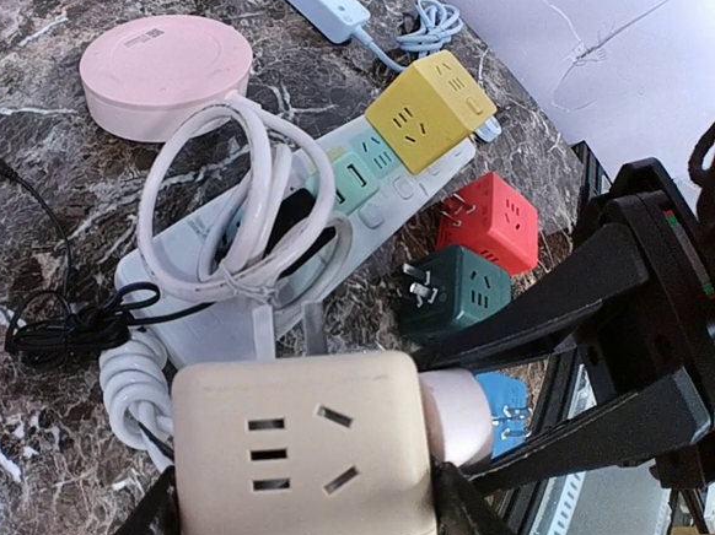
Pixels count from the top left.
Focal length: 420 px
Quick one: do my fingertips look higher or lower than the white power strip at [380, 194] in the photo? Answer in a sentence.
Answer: The fingertips are lower in the photo.
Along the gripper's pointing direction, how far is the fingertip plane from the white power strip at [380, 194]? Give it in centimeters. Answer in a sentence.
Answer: For the fingertips to be even with the white power strip at [380, 194], the arm must advance 19.7 cm.
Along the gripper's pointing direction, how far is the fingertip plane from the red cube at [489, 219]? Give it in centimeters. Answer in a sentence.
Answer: For the fingertips to be even with the red cube at [489, 219], the arm must advance 20.6 cm.
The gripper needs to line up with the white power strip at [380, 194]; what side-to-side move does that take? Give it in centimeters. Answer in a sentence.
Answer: The horizontal offset in the image from the tool tip to the white power strip at [380, 194] is 4.0 cm right.
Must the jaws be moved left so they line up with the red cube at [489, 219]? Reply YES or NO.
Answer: NO
